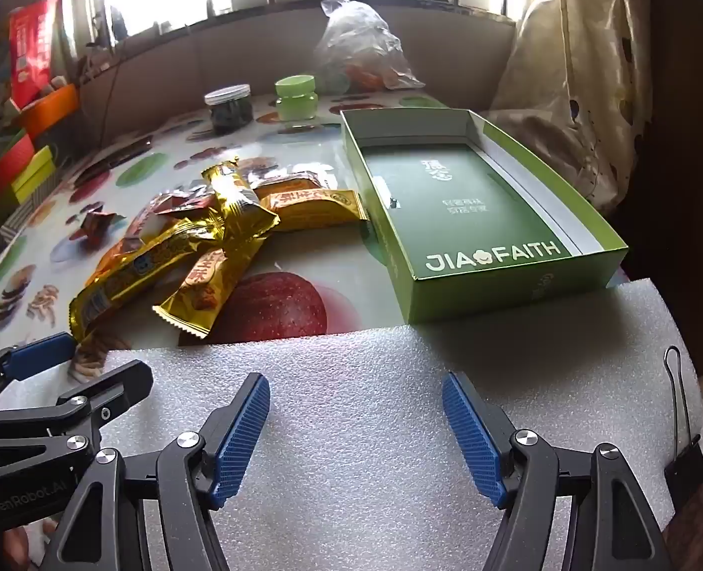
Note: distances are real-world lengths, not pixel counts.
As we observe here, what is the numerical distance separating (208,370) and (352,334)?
0.230ft

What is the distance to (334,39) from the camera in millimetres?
415

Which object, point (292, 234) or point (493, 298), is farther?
point (292, 234)

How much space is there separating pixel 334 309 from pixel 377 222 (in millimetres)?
60

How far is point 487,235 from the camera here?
0.617 feet

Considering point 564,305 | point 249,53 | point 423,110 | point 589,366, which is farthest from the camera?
point 249,53

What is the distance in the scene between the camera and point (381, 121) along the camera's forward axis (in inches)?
11.34

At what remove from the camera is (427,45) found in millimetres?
526

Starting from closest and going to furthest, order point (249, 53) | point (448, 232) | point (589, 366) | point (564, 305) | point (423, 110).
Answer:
1. point (589, 366)
2. point (564, 305)
3. point (448, 232)
4. point (423, 110)
5. point (249, 53)

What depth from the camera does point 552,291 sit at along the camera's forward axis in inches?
5.48

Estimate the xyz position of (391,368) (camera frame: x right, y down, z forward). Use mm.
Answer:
(17, 35, 126)

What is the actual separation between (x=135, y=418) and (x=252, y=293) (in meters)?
0.094

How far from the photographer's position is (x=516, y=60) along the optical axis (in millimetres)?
498

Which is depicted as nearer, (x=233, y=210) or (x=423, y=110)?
(x=233, y=210)

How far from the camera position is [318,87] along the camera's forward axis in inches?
19.20

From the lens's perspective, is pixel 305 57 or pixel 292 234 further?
pixel 305 57

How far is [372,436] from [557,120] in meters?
0.686

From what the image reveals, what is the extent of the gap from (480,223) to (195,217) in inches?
7.53

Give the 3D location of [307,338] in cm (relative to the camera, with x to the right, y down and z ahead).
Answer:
(-2.1, 2.5, 14.1)

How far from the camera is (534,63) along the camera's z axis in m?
0.479

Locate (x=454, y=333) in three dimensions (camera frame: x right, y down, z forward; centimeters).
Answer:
(4.8, 2.2, 13.6)

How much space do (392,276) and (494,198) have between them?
0.124 m

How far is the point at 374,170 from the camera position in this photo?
0.251 meters
